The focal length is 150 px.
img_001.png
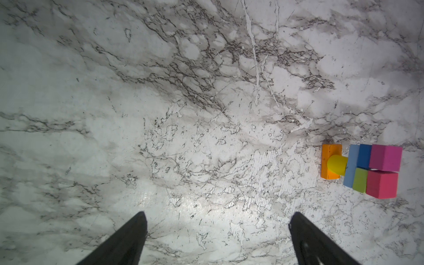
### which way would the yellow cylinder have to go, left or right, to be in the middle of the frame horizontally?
left

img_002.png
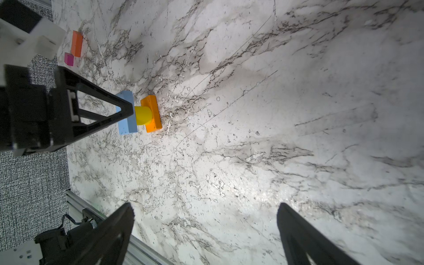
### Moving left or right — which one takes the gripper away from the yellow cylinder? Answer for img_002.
right

